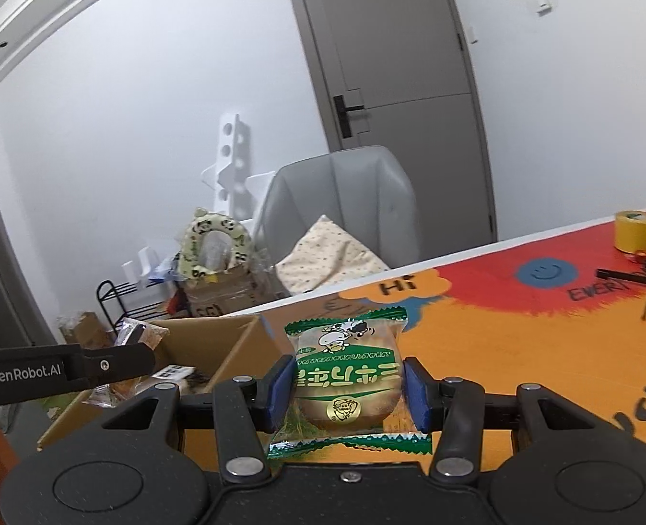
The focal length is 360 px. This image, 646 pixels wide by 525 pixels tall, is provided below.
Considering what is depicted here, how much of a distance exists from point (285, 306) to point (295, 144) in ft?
4.888

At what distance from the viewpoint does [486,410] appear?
8.7cm

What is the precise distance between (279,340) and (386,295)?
0.165 m

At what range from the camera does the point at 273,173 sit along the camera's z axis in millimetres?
1767

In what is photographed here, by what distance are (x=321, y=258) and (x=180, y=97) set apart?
55.32 inches

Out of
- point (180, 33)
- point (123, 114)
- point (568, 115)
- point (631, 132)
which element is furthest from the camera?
point (123, 114)

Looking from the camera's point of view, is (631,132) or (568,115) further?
(568,115)

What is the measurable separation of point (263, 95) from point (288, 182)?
3.069 ft

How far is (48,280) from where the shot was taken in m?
2.150

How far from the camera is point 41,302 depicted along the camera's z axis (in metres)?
2.177

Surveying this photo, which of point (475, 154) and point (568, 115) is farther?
point (475, 154)

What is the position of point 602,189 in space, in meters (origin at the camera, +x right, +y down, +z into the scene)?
(0.916, -0.257, 0.908)

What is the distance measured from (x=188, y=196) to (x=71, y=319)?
1322 millimetres

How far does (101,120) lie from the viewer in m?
1.780

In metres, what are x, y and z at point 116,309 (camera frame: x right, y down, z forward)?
(-1.450, 0.308, 2.200)

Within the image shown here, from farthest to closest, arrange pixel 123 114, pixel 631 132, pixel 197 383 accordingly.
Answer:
pixel 123 114 → pixel 631 132 → pixel 197 383

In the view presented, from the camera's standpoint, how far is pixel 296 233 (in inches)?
43.85

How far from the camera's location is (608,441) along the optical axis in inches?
1.91

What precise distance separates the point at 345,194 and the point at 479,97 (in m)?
1.212

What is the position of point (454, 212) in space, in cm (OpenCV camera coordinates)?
(76.1, -29.5, 198.7)

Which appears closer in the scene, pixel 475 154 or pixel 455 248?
pixel 475 154

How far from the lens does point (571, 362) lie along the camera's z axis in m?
0.278

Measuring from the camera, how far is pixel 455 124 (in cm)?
180.4
